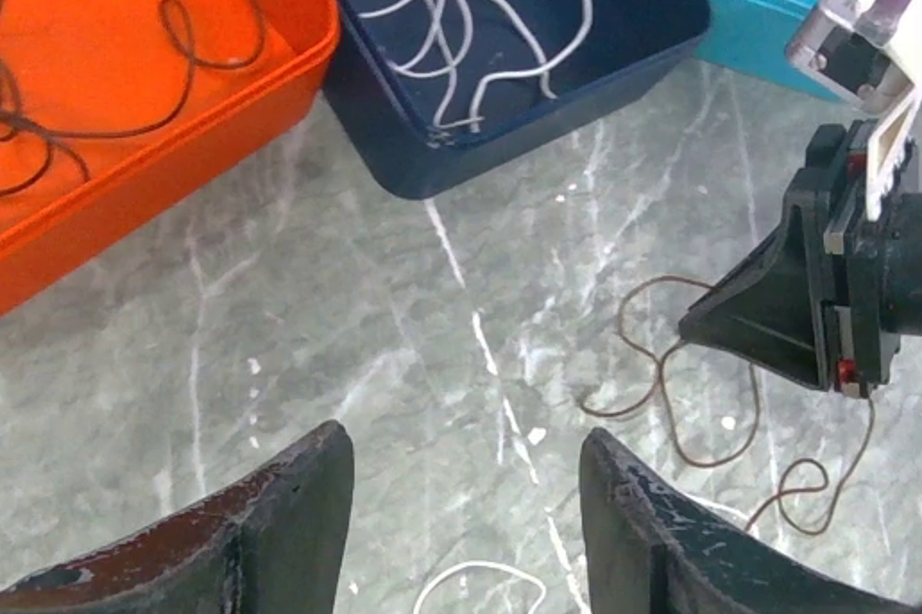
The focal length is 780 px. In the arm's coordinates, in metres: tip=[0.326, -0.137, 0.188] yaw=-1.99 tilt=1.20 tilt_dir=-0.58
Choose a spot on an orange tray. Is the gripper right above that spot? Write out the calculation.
Orange tray: pixel (77, 36)
Spot straight below the gripper: (299, 502)
Gap right in the picture ≈ -0.106 m
Gap up in the picture ≈ 0.179 m
Picture right, in the arm's axes = (cos(yaw), sin(yaw)) = (cos(-1.99), sin(-1.99)) = (-0.407, -0.913)
Picture up, in the arm's axes = (-sin(yaw), cos(yaw)) = (0.913, -0.407)
Move = gap right × picture right + gap up × picture up = -0.106 × (-0.407, -0.913) + 0.179 × (0.913, -0.407) = (0.207, 0.024) m
Goal = tip + move = (0.326, -0.137) + (0.207, 0.024) = (0.533, -0.113) m
Length of the move = √(0.207² + 0.024²) = 0.208 m
Lined up (within 0.02 m)? 0.208 ≥ 0.02, so no
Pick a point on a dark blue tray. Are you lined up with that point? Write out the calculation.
Dark blue tray: pixel (421, 160)
Spot straight below the gripper: (299, 502)
Gap right in the picture ≈ 0.031 m
Gap up in the picture ≈ 0.139 m
Picture right, in the arm's axes = (cos(yaw), sin(yaw)) = (cos(-1.99), sin(-1.99)) = (-0.407, -0.913)
Picture up, in the arm's axes = (-sin(yaw), cos(yaw)) = (0.913, -0.407)
Move = gap right × picture right + gap up × picture up = 0.031 × (-0.407, -0.913) + 0.139 × (0.913, -0.407) = (0.114, -0.085) m
Goal = tip + move = (0.326, -0.137) + (0.114, -0.085) = (0.440, -0.222) m
Length of the move = √(0.114² + (-0.085)²) = 0.142 m
Lined up (within 0.02 m)? 0.142 ≥ 0.02, so no
